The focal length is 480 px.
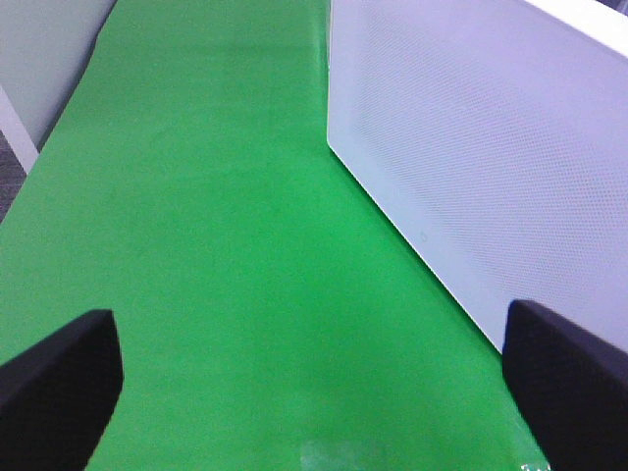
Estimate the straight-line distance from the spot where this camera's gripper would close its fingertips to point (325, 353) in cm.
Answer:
27.8

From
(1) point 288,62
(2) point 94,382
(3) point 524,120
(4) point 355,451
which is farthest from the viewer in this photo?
(1) point 288,62

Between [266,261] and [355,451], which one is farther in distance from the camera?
[266,261]

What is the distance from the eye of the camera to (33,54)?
1.952 ft

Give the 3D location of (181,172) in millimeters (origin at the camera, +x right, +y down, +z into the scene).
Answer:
(-143, -46, 529)

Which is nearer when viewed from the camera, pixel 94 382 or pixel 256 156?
pixel 94 382

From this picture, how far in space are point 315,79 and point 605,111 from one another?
1.475ft

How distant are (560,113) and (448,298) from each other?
0.21m

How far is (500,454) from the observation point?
336 mm

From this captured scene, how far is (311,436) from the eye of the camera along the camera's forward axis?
1.136 ft

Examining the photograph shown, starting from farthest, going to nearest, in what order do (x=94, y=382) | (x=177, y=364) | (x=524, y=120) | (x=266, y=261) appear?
1. (x=266, y=261)
2. (x=177, y=364)
3. (x=524, y=120)
4. (x=94, y=382)

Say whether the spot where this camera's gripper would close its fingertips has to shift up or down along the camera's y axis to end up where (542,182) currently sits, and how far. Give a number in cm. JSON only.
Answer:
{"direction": "up", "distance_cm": 5.0}

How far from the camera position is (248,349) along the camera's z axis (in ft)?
1.28

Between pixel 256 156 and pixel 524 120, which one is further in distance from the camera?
pixel 256 156

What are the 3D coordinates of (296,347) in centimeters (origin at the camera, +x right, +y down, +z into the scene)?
(-1.3, 10.8, 39.1)

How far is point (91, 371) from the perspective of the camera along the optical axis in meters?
0.10

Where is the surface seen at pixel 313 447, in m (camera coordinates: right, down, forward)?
(0.001, 0.163, 0.341)

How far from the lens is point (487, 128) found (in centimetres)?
30.6

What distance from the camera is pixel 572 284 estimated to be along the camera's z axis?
287 millimetres

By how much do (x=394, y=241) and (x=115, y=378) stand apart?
1.199 ft

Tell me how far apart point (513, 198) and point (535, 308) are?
0.696ft

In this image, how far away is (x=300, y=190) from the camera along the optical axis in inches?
19.97

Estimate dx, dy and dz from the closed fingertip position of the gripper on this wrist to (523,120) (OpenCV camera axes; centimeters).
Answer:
(12.0, -8.5, 15.7)

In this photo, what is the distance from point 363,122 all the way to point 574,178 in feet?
0.72

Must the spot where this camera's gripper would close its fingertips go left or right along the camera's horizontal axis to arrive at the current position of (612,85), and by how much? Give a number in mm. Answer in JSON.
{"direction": "right", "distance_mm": 136}

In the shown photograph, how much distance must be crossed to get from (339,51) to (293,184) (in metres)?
0.14

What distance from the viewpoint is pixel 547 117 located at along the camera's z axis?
26.2 cm
